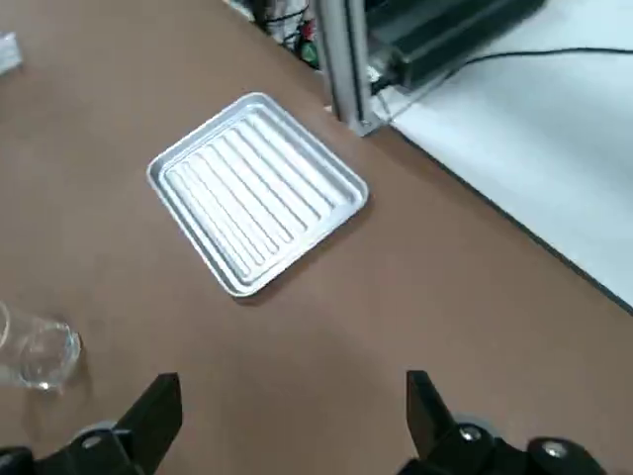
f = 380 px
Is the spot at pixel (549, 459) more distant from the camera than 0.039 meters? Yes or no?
Yes
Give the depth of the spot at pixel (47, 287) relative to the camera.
0.478 meters
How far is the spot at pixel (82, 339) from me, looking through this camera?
0.435 meters
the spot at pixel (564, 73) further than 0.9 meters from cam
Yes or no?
No
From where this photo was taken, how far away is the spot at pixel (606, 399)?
0.316 meters
